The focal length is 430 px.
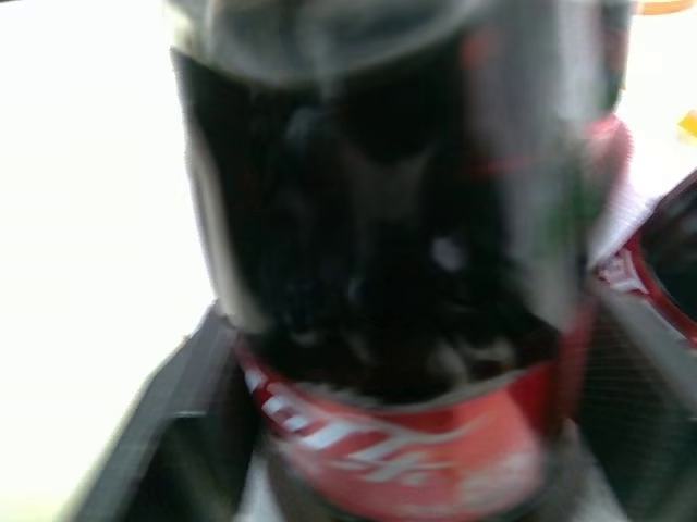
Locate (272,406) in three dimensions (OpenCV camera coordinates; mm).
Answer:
(-10, 21, 63)

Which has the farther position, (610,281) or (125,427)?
(610,281)

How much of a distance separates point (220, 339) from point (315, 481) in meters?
0.025

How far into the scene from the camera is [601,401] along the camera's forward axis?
6.5 centimetres

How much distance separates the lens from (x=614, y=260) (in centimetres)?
9.9

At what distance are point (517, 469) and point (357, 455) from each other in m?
0.023

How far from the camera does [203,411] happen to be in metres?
0.056

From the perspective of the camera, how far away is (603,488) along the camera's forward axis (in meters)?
0.066

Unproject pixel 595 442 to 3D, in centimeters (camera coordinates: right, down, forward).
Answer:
(3.9, 2.9, 6.6)

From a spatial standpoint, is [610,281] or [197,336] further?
[610,281]

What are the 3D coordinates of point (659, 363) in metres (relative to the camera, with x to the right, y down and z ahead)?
(0.043, 0.014, 0.058)

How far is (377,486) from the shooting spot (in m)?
0.059

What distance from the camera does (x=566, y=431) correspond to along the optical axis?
0.068 m

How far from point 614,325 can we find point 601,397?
11mm

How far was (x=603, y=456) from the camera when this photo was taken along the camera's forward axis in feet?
0.214

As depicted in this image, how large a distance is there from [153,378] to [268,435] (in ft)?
0.065

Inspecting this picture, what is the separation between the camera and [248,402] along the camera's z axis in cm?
6.8

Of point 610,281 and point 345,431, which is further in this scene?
point 610,281

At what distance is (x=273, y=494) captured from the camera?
7.1 cm

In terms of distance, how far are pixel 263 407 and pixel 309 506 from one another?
0.058 ft
